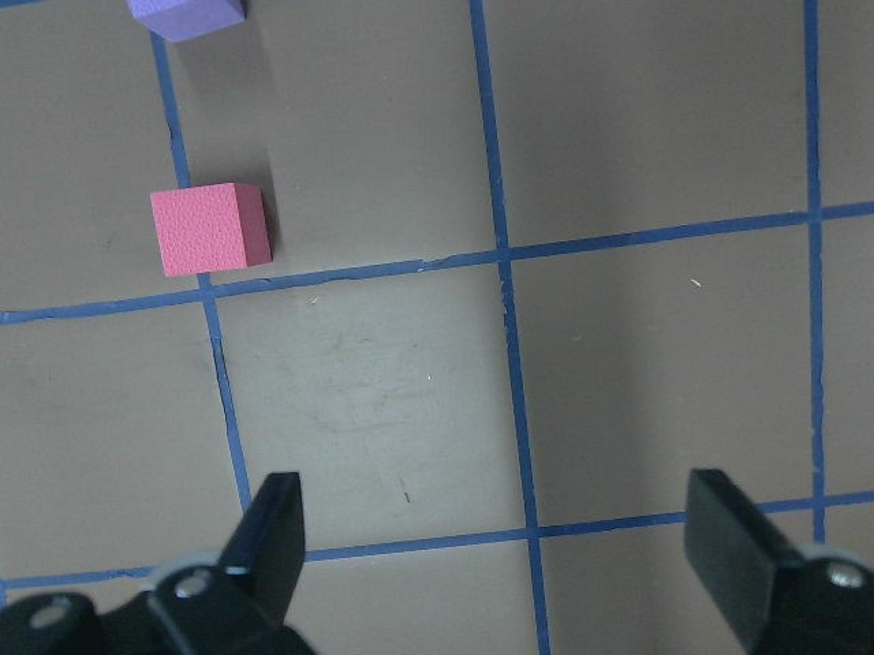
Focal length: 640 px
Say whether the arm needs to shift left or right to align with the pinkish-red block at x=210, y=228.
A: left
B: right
A
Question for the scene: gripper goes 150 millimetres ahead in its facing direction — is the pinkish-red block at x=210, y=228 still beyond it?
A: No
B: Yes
B
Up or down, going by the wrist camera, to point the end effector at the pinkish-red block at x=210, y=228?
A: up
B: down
A
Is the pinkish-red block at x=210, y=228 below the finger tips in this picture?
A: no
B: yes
A
